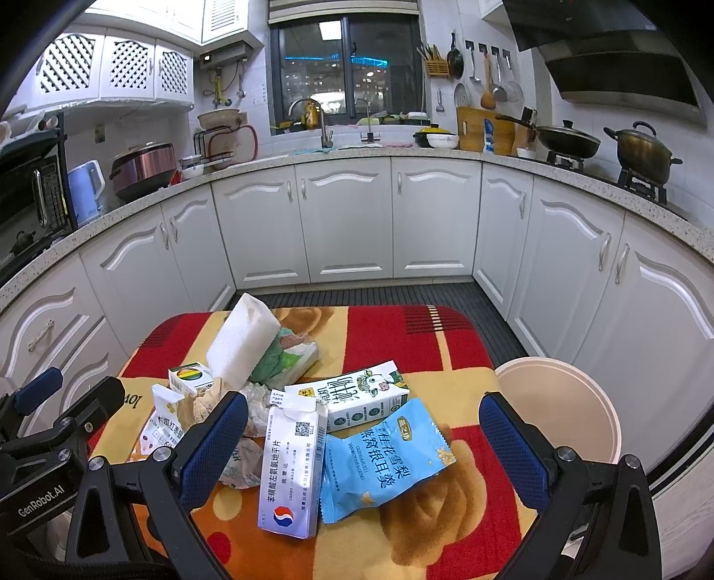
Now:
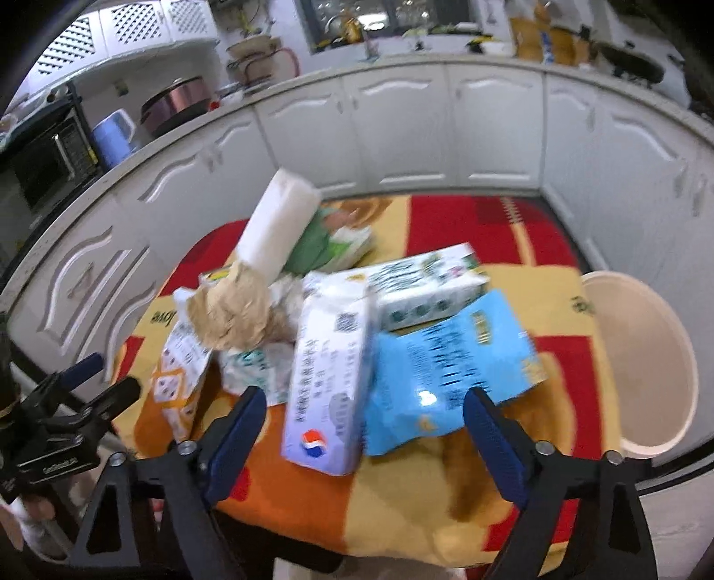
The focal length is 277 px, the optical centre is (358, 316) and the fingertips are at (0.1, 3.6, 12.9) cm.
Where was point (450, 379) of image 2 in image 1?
[381, 467]
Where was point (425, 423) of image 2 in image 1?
[365, 498]
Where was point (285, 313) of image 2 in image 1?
[250, 416]
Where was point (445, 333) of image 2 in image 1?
[376, 435]
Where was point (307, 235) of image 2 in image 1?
[268, 354]
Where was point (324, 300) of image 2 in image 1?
[285, 412]
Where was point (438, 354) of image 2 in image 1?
[372, 450]
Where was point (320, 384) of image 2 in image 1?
[285, 473]
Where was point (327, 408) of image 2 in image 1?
[291, 490]
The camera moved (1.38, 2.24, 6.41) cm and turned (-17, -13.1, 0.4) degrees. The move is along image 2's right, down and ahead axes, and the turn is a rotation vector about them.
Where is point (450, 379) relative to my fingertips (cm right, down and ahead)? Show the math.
Match in image 1: (381, 467)
Lens distortion: too large to triangulate
Estimated depth ≈ 14.5 cm
Right of the camera ≈ 5.1 cm
Down from the camera ≈ 3.5 cm
From the fingertips = (right, down, depth) − fingertips = (5.1, 3.5, 14.5) − (0.1, 3.6, 12.9) = (5.0, -0.1, 1.6) cm
Between the fingers? no
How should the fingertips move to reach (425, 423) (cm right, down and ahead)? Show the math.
Match in image 1: (365, 498)
Lens distortion: too large to triangulate
Estimated depth ≈ 14.6 cm
Right of the camera ≈ 3.8 cm
Down from the camera ≈ 6.1 cm
From the fingertips = (right, down, depth) − fingertips = (3.8, 6.1, 14.6) − (0.1, 3.6, 12.9) = (3.7, 2.5, 1.7) cm
Between the fingers? no
